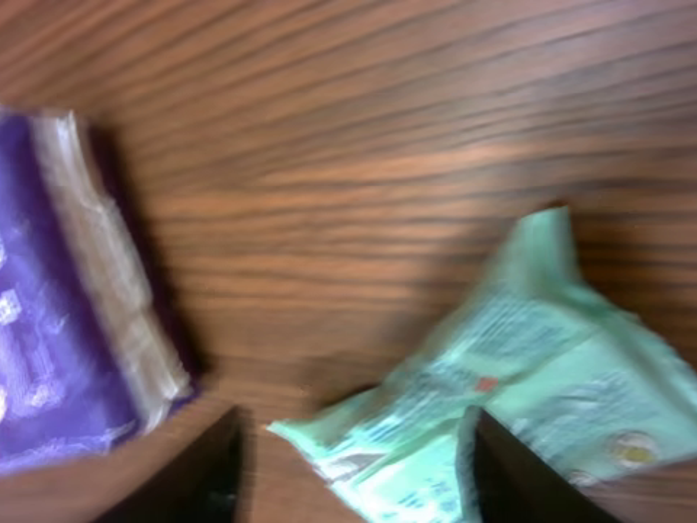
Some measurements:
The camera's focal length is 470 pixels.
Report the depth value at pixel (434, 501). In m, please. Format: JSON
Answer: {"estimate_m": 0.154}
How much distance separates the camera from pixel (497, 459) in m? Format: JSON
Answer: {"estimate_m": 0.070}
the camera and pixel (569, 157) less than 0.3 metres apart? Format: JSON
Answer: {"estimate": true}
